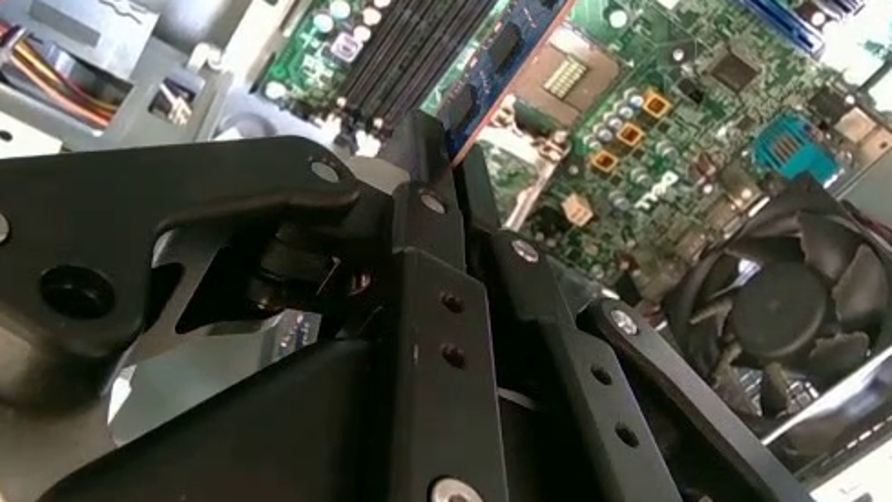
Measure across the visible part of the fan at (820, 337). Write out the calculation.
Actual size: about 9.2 cm
Endpoints: (728, 240), (883, 403)
Size in the image = sqrt((883 - 728)^2 + (403 - 240)^2) = 225 px
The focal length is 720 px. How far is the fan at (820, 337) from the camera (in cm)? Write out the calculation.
Depth = focal length * actual size / size in the image = 720 * 9.2 / 225 = 29.4 cm
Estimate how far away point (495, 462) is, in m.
0.069
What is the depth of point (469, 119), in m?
0.152
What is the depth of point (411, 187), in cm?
12.3
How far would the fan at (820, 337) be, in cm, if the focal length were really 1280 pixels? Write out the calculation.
Depth = focal length * actual size / size in the image = 1280 * 9.2 / 225 = 52.3 cm
